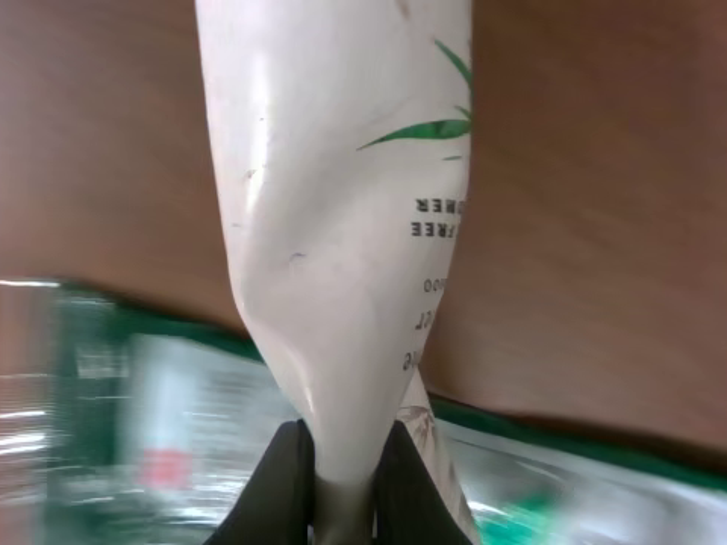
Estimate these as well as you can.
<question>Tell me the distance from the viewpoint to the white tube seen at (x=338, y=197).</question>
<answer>0.08 metres</answer>
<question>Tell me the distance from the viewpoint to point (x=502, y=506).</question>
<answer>0.16 metres</answer>
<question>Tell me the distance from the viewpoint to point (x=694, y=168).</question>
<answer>0.13 metres</answer>
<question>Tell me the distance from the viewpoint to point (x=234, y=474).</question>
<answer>0.17 metres</answer>
